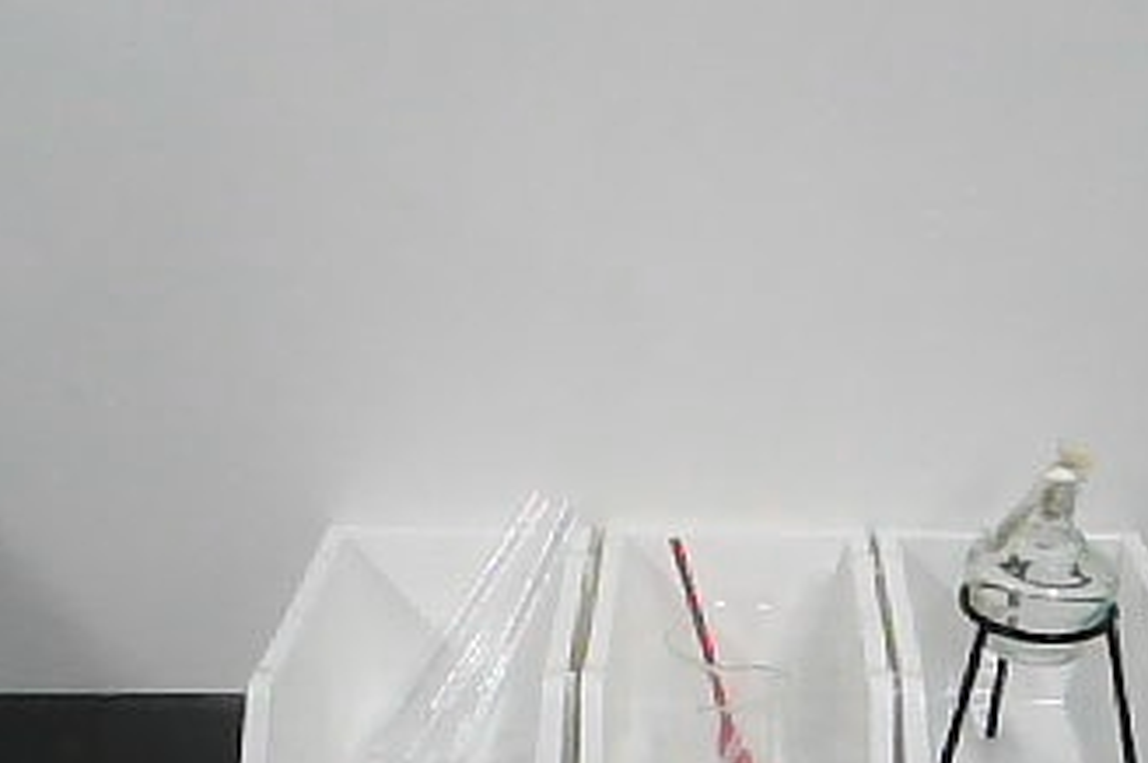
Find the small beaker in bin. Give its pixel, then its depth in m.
(754, 691), 1.001 m
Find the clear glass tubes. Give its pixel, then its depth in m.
(484, 656), 0.998 m
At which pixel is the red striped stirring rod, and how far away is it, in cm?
(740, 761), 96.0 cm
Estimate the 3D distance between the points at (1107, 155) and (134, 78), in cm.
52.0
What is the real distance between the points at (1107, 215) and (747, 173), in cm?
19.7
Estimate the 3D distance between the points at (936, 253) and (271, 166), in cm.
36.2
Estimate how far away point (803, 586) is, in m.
1.012
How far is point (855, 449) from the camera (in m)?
0.990
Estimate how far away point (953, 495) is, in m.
0.997
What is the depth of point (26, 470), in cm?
100.6
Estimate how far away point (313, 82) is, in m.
0.907
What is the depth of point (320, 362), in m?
0.967
